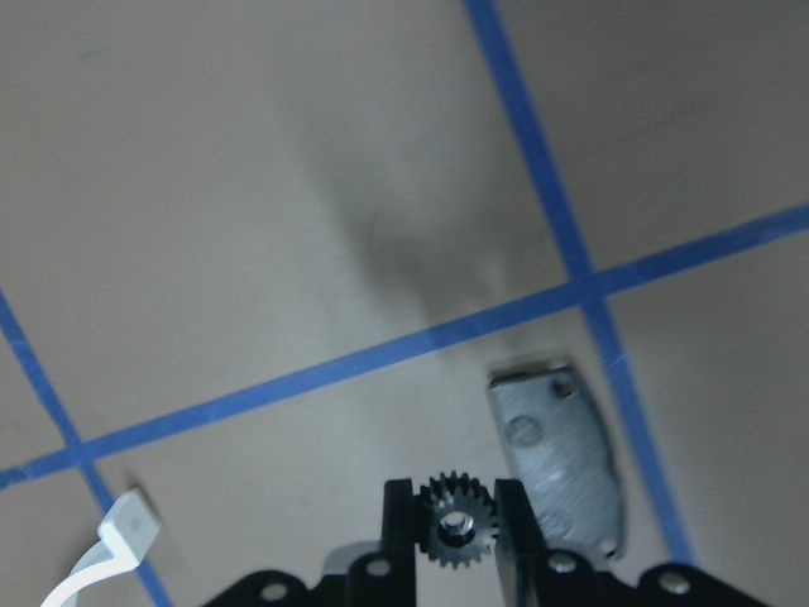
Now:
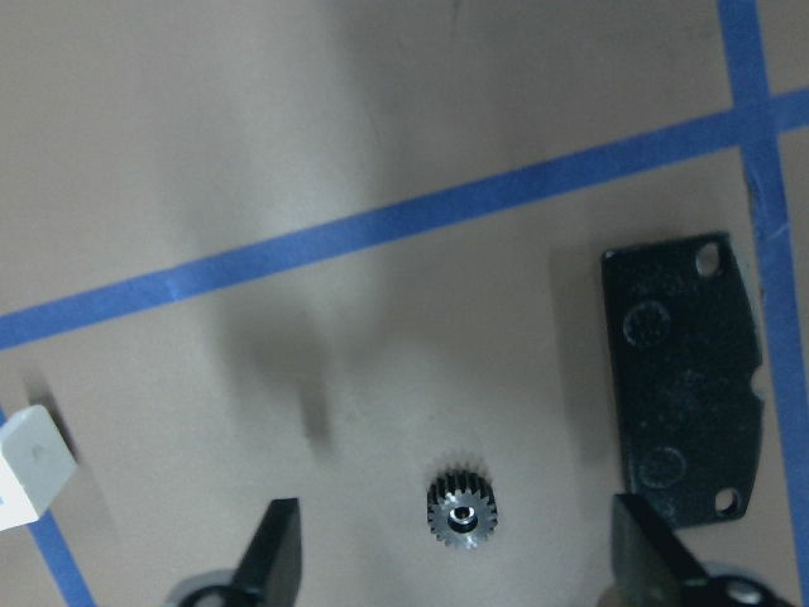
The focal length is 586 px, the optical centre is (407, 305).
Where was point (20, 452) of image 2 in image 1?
[124, 522]
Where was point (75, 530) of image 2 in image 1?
[162, 569]
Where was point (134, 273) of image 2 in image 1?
[185, 407]
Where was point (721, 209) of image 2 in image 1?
[571, 347]
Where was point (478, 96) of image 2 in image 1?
[392, 286]
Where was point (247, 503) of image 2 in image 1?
[271, 551]
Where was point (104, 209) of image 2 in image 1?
[163, 368]
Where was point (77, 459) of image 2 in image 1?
[161, 524]
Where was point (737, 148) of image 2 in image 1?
[578, 306]
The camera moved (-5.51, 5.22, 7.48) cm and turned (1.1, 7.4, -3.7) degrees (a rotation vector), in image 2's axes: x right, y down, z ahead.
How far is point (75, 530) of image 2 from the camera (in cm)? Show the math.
In image 1: (162, 569)
Lens distortion: small
Corrected for the turn = (162, 569) rotated by (-1.1, -7.4, 3.7) degrees = (46, 581)
Shift in y = 581 - 530 = 51 px
Pixels from centre = 581 - 305 = 276 px
Depth = (focal length · move down - pixels from centre · move ahead) / shift = (586 · 5.22 - 276 · 7.48) / 51 = (3058.92 - 2064.48) / 51 = 994.44 / 51 = 19.5 cm
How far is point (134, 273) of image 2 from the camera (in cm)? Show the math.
In image 1: (185, 407)
Lens distortion: small
Corrected for the turn = (185, 407) rotated by (-1.1, -7.4, 3.7) degrees = (85, 407)
Shift in y = 407 - 273 = 134 px
Pixels from centre = 407 - 305 = 102 px
Depth = (focal length · move down - pixels from centre · move ahead) / shift = (586 · 5.22 - 102 · 7.48) / 134 = (3058.92 - 762.96) / 134 = 2295.96 / 134 = 17.1 cm
